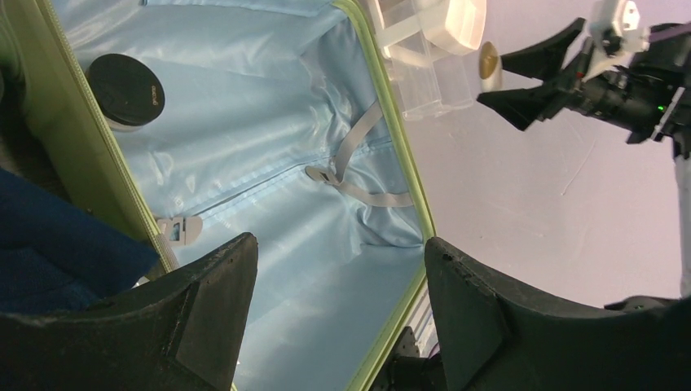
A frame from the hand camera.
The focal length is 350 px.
Along the image's horizontal, which way should someone push the round black compact @ (x=123, y=81) to move it toward the luggage @ (x=270, y=155), right or left?
Right.
Viewing this image upside down (turned, not mirrored), which side of the luggage @ (x=270, y=155) is the round black compact @ (x=123, y=81) on, right or left?
Right.
If a robot cleared objects in order of distance from the camera, nearest first, would the luggage @ (x=270, y=155) be cleared before the round black compact @ (x=123, y=81)?
No.
Suppose a depth-based mist overlay is applied to the picture. Which of the luggage @ (x=270, y=155) or the round black compact @ (x=123, y=81) would be hidden less by the mist?
The round black compact.
Plotting raw top-origin pixel (x, y) centers on a standard y-up chart, which point sits nearer the chart's top, the luggage @ (x=270, y=155) or the round black compact @ (x=123, y=81)?
The luggage.
